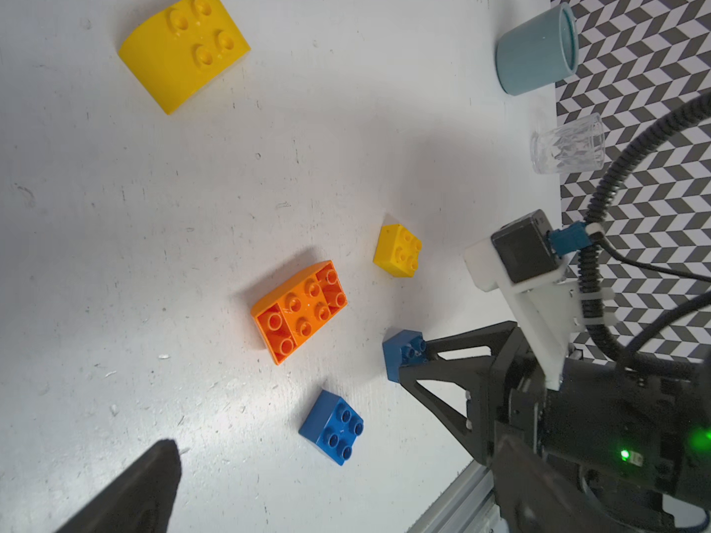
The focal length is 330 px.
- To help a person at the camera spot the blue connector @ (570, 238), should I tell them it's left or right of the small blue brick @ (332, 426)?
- Right.
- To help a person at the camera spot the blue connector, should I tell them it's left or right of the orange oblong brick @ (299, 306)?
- Right.
